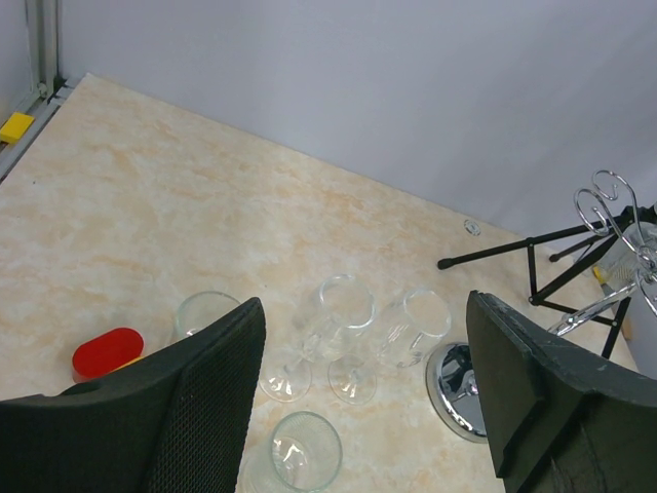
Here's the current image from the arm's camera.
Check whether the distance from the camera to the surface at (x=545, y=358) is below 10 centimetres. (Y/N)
Y

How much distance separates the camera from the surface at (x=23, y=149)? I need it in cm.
60.5 centimetres

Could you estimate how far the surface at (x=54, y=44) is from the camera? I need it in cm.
67.6 centimetres

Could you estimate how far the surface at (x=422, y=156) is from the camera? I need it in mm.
816 millimetres

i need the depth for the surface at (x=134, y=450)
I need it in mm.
69 millimetres

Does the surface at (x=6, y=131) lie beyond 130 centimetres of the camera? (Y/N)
N

